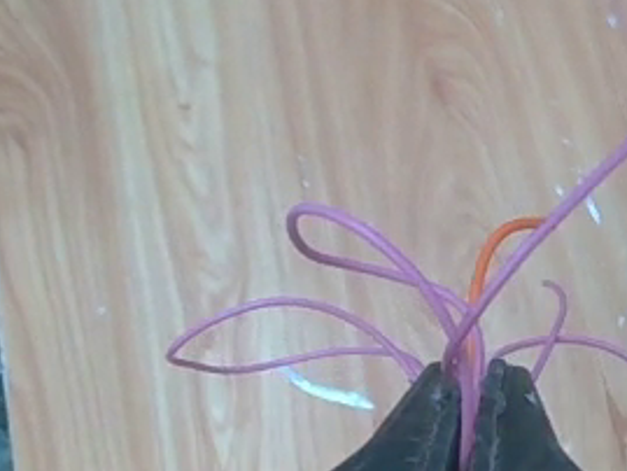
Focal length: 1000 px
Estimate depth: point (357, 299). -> about 0.340 m
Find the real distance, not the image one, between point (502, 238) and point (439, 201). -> about 0.027 m
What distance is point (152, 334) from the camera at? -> about 0.358 m
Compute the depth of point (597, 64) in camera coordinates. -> about 0.338 m
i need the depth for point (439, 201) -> about 0.341 m
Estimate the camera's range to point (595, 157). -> about 0.329 m
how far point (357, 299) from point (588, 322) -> about 0.078 m
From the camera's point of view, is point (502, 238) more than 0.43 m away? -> no
